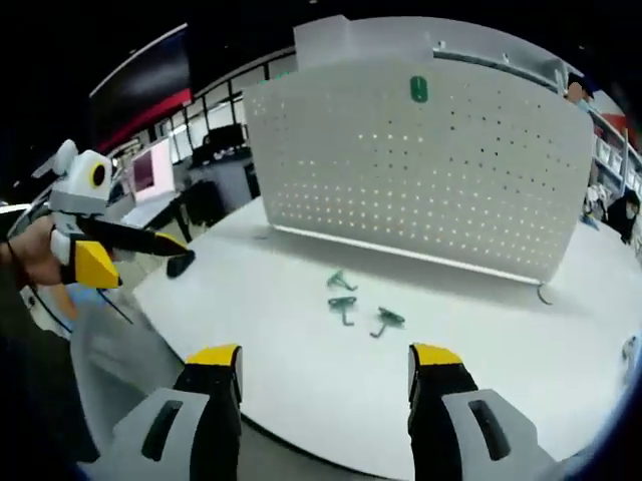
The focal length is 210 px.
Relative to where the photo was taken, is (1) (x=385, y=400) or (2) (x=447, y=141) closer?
(1) (x=385, y=400)

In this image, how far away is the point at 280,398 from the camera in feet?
0.690

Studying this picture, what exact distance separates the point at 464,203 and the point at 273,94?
0.419m

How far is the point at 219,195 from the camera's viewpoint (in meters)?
2.449

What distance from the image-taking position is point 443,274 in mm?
356

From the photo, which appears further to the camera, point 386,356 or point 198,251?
point 198,251

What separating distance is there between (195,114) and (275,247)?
227.89 inches

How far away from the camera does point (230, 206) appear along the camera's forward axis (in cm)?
248.5

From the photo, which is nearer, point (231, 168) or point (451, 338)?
point (451, 338)

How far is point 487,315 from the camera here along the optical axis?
0.261 m

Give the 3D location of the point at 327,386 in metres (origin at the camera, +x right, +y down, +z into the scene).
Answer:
(0.003, 0.170, 0.222)

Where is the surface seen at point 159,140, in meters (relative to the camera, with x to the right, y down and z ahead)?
(-0.636, -0.417, 0.556)

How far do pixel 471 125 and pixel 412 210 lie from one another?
18.9 centimetres

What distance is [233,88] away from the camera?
322.7cm

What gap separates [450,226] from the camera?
334 millimetres

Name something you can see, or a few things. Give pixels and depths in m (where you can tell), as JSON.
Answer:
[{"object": "small metal hook", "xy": [541, 297]}, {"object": "round white table", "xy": [262, 330], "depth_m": 0.302}, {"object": "white perforated mounting plate", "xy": [421, 170], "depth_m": 0.309}]

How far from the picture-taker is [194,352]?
264mm

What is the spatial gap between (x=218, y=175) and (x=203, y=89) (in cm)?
334.4
